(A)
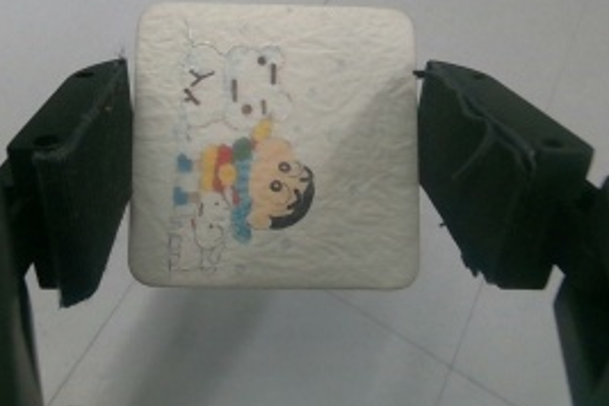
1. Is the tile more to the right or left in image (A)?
left
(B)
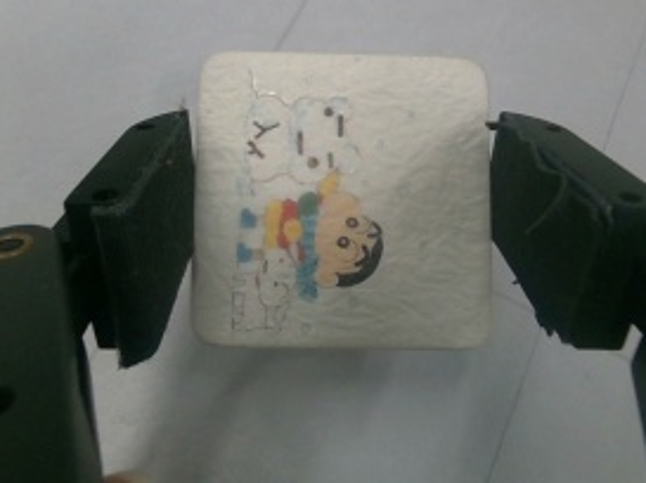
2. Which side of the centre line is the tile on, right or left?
right
